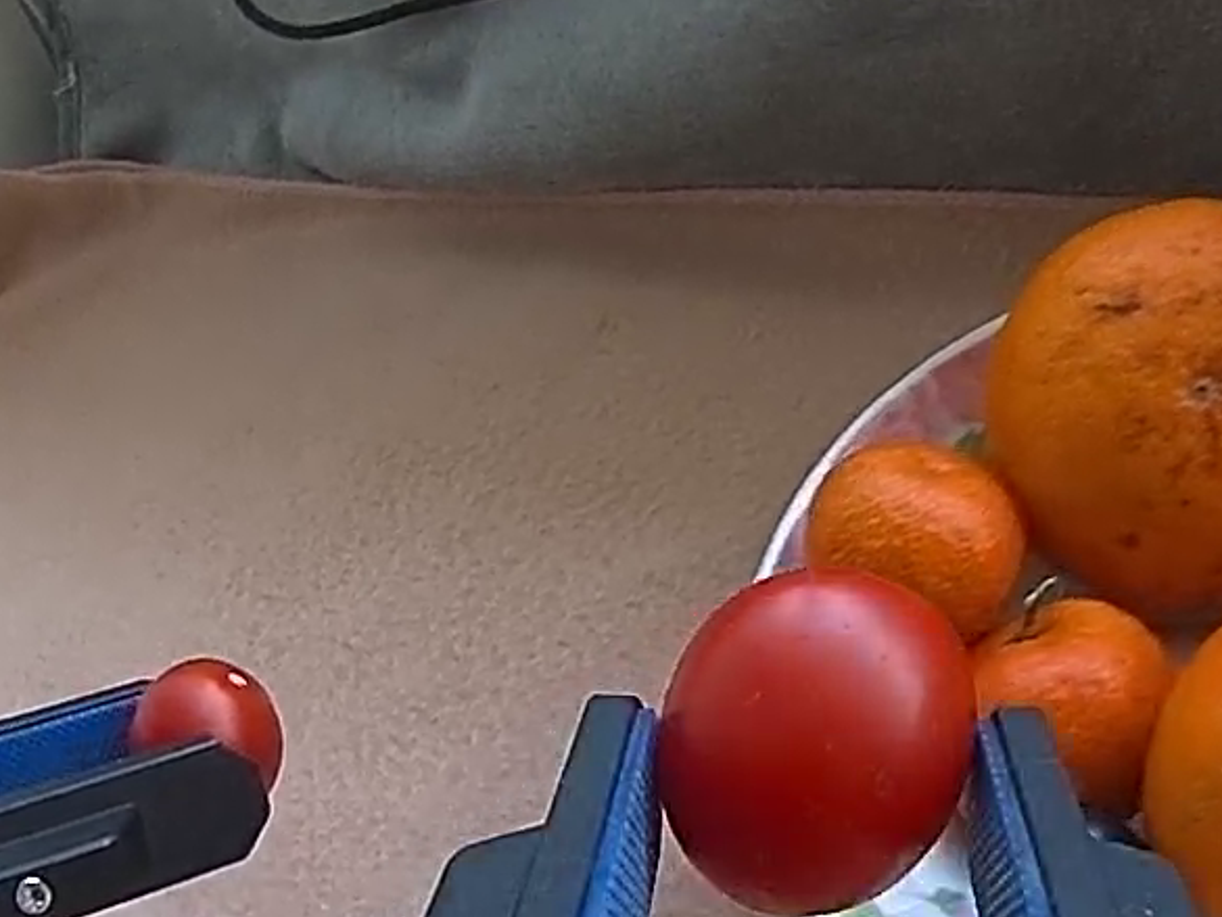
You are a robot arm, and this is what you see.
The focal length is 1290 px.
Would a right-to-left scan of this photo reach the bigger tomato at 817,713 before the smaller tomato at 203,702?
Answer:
Yes.
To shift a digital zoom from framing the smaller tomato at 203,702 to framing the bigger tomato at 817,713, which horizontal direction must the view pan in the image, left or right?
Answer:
Right.
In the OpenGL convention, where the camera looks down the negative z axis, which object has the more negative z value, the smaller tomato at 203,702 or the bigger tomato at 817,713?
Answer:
The smaller tomato.
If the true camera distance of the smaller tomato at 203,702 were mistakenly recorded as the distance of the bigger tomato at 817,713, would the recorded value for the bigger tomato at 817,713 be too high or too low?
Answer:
Too high.
